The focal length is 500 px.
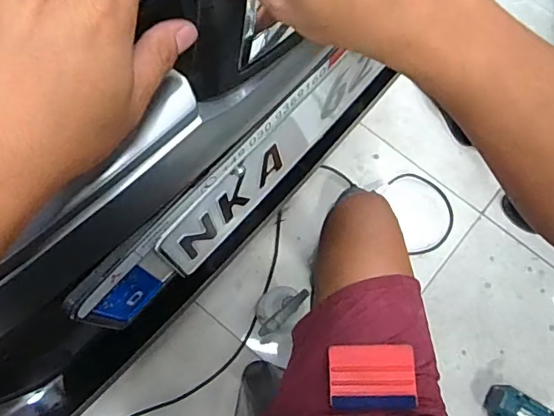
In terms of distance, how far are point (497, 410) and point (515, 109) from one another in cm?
98.4

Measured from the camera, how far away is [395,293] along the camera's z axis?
63.3 centimetres

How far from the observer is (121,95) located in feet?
0.753

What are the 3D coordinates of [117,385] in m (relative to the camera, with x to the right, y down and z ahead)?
(-0.339, 0.378, 1.059)

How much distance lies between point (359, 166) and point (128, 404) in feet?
2.475

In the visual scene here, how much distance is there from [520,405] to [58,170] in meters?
1.086

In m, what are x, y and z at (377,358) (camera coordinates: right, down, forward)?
(0.121, 0.181, 0.599)

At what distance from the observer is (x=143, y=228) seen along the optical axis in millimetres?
345

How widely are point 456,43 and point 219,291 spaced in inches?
37.19

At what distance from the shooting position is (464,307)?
1.140 m

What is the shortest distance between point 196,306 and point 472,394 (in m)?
0.636

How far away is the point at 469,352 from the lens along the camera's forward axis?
3.647 ft

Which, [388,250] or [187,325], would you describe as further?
[187,325]

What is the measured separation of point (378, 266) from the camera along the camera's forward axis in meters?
0.658

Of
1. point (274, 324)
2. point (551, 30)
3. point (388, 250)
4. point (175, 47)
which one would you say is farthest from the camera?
point (551, 30)

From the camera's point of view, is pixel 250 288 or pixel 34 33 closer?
pixel 34 33

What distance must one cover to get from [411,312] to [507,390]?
0.568m

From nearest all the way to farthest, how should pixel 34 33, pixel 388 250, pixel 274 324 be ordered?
pixel 34 33, pixel 388 250, pixel 274 324

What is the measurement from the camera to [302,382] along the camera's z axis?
0.609 meters

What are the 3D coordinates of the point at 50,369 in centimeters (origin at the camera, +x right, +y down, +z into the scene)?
(-25.7, 18.3, 56.4)

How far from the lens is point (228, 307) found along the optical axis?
113.0cm

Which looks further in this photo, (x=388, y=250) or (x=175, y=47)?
(x=388, y=250)

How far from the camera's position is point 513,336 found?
111.3 cm
